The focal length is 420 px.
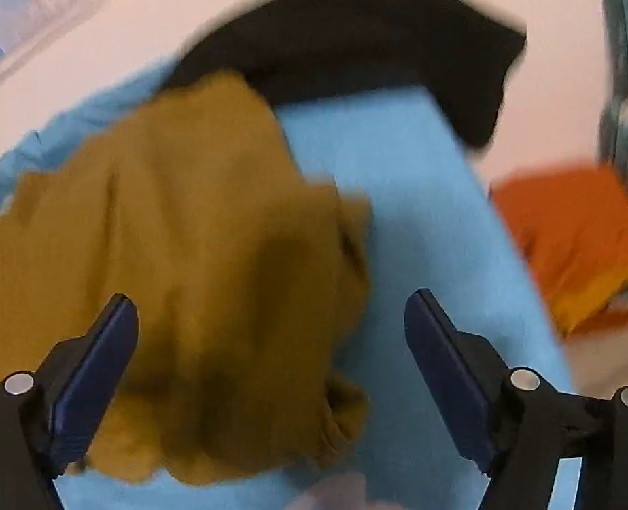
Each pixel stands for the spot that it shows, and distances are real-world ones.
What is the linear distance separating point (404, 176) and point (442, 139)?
0.117 feet

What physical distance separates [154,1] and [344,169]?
31.8 cm

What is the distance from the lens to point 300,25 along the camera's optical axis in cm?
30.2

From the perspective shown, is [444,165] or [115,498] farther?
[444,165]

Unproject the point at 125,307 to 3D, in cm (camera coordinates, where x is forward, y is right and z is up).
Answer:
(10.8, -5.2, -1.6)

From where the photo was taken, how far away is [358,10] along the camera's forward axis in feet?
0.978

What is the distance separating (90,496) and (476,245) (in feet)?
0.798

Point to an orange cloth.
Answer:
(573, 239)

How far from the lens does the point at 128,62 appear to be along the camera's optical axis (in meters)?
0.423

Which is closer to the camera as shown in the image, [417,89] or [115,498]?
[115,498]

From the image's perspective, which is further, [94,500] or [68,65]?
[68,65]

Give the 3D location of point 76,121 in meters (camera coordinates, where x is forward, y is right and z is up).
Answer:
(0.446, -0.301, 0.163)

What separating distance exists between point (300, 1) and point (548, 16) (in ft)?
1.251

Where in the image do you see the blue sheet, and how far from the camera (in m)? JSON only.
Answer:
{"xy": [410, 191], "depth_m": 0.228}

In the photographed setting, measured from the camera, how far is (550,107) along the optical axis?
0.557 metres

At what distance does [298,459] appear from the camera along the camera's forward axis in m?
0.154

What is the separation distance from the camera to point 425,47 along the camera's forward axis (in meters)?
0.301

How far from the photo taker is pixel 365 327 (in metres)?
0.193

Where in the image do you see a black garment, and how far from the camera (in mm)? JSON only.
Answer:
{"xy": [370, 42], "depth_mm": 294}

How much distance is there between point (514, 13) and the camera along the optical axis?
0.433 m
